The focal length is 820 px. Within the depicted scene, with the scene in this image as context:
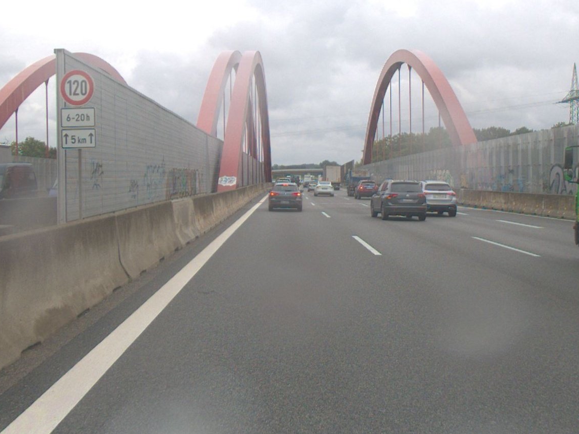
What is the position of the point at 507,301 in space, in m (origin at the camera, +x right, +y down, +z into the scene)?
(2.85, 1.06, 10.72)

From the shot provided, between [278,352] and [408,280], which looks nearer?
[278,352]

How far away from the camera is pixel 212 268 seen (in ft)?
47.7

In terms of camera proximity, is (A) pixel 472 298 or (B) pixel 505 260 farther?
(B) pixel 505 260

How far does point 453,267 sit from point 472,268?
0.40m

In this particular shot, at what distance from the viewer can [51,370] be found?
21.8 ft

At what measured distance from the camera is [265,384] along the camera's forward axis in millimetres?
6312

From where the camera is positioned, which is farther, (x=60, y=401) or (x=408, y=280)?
(x=408, y=280)

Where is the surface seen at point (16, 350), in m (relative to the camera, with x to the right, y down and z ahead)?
(-2.32, 1.08, 7.05)

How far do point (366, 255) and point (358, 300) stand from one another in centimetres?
675

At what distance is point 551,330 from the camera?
8.73 meters

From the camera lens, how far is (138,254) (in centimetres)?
1361

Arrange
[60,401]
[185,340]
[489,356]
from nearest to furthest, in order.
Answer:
1. [60,401]
2. [489,356]
3. [185,340]

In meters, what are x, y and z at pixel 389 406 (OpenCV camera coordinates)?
(0.69, 1.25, 5.73)

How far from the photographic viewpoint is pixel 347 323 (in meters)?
9.03

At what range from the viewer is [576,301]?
35.0ft

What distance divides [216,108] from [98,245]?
205 ft

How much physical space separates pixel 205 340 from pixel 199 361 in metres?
0.89

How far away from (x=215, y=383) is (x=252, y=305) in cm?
391

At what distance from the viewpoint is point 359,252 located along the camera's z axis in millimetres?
18032

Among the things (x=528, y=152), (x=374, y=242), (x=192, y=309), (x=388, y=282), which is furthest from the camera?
(x=528, y=152)

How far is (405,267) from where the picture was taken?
49.0 feet

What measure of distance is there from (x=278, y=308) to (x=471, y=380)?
385 cm
